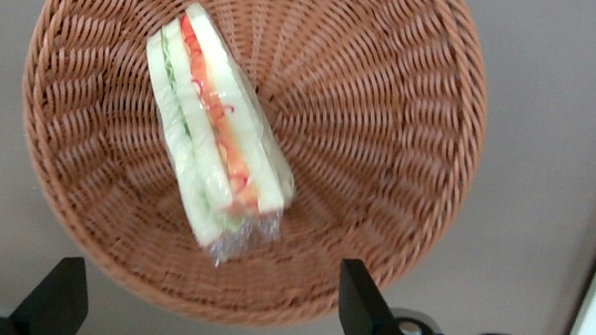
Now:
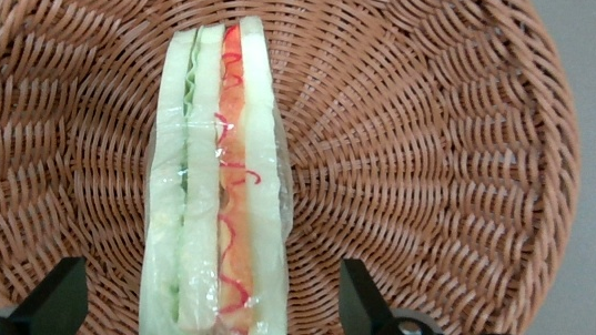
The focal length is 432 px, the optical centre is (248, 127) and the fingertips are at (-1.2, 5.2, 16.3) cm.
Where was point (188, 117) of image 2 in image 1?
[175, 90]
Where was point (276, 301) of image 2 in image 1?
[267, 176]
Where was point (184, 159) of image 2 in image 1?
[182, 116]
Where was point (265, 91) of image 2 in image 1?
[219, 52]
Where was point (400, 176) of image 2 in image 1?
[363, 104]
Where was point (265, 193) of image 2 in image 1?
[240, 116]
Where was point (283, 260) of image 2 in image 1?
[263, 151]
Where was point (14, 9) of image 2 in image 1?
[46, 33]
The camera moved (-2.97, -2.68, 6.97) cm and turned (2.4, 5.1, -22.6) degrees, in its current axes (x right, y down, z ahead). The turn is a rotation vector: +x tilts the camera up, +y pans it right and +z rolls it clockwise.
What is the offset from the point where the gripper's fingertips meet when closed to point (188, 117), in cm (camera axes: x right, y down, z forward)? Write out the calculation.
In image 1: (175, 90)
Lens distortion: small
With the camera's turn undone = (175, 90) rotated by (-2.4, -5.1, 22.6) degrees = (153, 74)
Shift in y = 74 - 117 = -43 px
Pixels from centre = 74 - 127 = -53 px
Depth = (focal length * move down - pixels from centre * move ahead) / shift = (432 * (-2.68) - (-53) * 6.97) / (-43) = (-1157.76 - (-369.41)) / (-43) = -788.35 / (-43) = 18.3 cm
Right of the camera = (x - centre x) * depth / focal length = (188 - 248) * 18.3 / 432 = -2.5 cm
Down from the camera = (y - centre y) * depth / focal length = (117 - 127) * 18.3 / 432 = -0.4 cm
Offset = (right, down, depth) - fingertips = (-2.5, -0.4, 18.3) - (-1.2, 5.2, 16.3) = (-1.3, -5.6, 2.0) cm
Is that point where the fingertips would close? no
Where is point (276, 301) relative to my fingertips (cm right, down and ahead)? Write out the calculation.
In image 1: (267, 176)
Lens distortion: small
With the camera's turn undone = (267, 176) rotated by (-2.4, -5.1, 22.6) degrees = (205, 190)
Shift in y = 190 - 301 = -111 px
Pixels from centre = 190 - 127 = 63 px
Depth = (focal length * move down - pixels from centre * move ahead) / shift = (432 * (-2.68) - 63 * 6.97) / (-111) = (-1157.76 - 439.11) / (-111) = -1596.87 / (-111) = 14.4 cm
Right of the camera = (x - centre x) * depth / focal length = (276 - 248) * 14.4 / 432 = 0.9 cm
Down from the camera = (y - centre y) * depth / focal length = (301 - 127) * 14.4 / 432 = 5.8 cm
Offset = (right, down, depth) - fingertips = (0.9, 5.8, 14.4) - (-1.2, 5.2, 16.3) = (2.1, 0.6, -1.9) cm
Is that point where the fingertips would close? maybe
